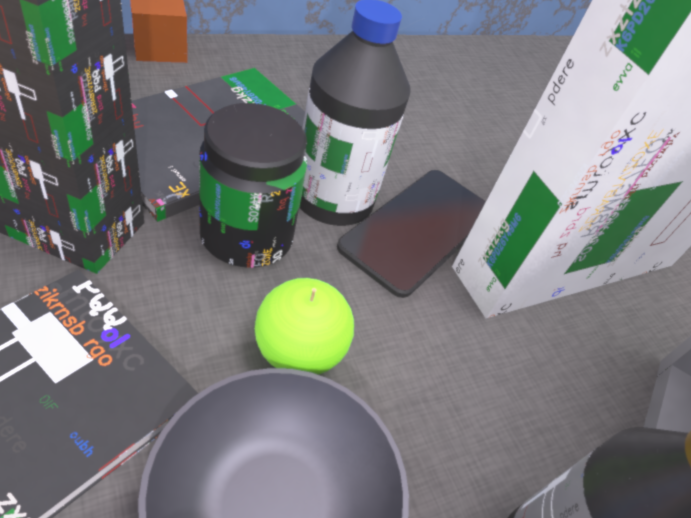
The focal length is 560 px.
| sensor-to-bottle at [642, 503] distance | 22 cm |
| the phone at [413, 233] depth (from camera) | 45 cm |
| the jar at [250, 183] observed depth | 34 cm |
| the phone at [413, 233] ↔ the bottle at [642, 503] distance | 27 cm |
